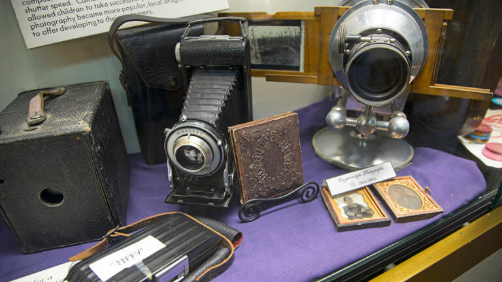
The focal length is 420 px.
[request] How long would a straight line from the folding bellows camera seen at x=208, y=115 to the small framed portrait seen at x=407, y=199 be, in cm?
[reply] ~23.0 cm
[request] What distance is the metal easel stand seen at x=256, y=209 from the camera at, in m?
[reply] ~0.441 m
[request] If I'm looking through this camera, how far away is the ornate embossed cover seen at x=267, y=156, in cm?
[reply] ~43.0 cm
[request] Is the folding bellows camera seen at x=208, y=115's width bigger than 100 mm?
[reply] no
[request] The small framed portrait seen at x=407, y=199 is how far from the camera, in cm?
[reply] ~44.7 cm
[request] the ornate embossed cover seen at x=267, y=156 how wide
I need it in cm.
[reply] ~8.6 cm
